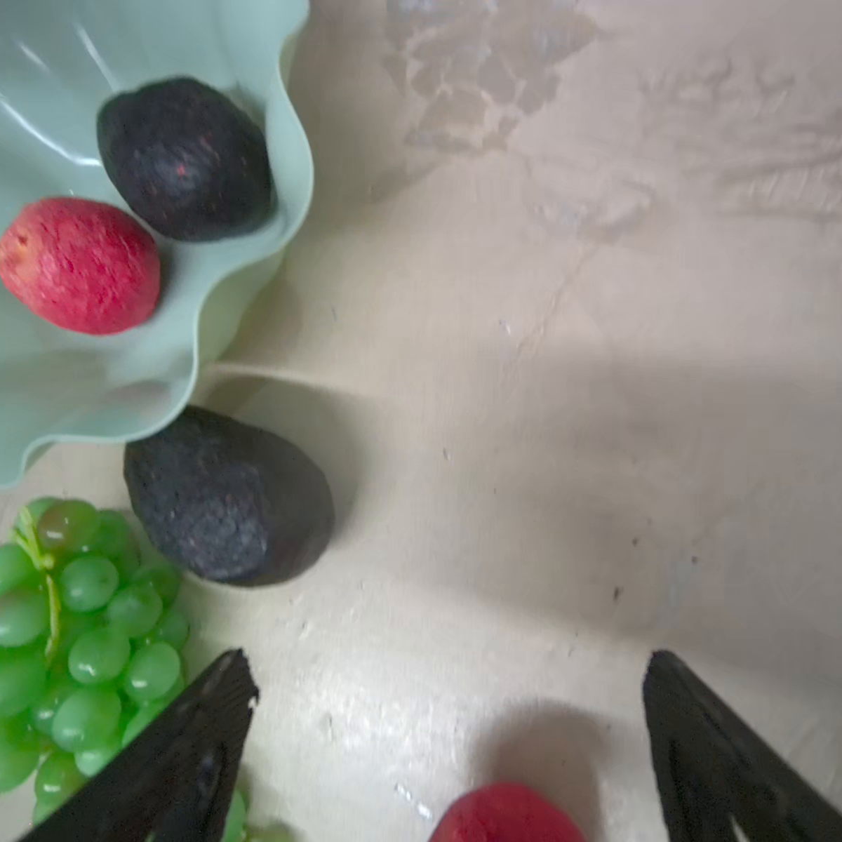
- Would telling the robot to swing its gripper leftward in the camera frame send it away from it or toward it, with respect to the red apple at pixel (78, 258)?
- toward it
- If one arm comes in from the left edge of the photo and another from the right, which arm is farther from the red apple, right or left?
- right
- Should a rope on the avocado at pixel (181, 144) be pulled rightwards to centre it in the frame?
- yes
